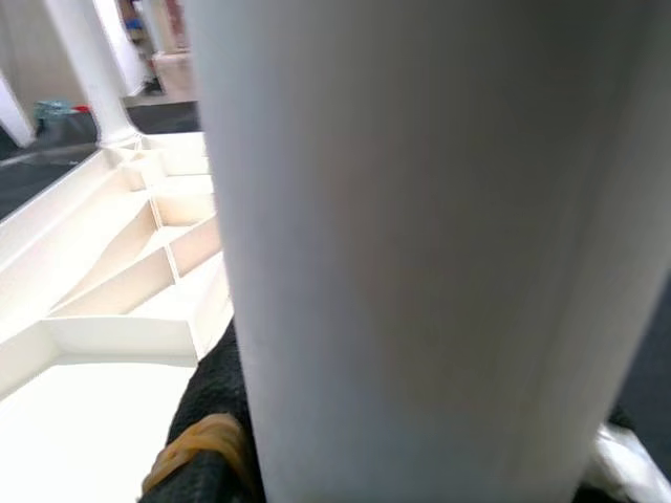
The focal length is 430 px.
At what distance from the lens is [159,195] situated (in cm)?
37.1

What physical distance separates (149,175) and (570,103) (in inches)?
17.58

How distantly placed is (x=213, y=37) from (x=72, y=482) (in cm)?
22.3

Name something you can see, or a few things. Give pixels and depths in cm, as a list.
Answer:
- leg [419,232]: 4.7 cm

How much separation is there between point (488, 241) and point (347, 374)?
26 mm

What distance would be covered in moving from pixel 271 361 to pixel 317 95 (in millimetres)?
38

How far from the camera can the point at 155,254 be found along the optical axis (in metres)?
0.299

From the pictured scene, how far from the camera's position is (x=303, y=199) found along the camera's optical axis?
0.047 metres

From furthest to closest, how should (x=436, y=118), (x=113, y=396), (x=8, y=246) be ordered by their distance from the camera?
1. (x=8, y=246)
2. (x=113, y=396)
3. (x=436, y=118)

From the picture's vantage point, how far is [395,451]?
62 mm

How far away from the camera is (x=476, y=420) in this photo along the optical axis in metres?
0.058

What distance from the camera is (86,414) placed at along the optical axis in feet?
0.722

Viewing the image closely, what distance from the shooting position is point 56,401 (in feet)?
0.746

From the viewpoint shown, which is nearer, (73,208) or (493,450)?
(493,450)

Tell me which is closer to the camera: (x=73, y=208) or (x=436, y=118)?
(x=436, y=118)

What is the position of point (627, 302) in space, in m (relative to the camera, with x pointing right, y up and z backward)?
(0.034, -0.006, -0.049)

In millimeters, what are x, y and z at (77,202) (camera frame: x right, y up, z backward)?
(-237, 40, -388)

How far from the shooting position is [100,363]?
244mm
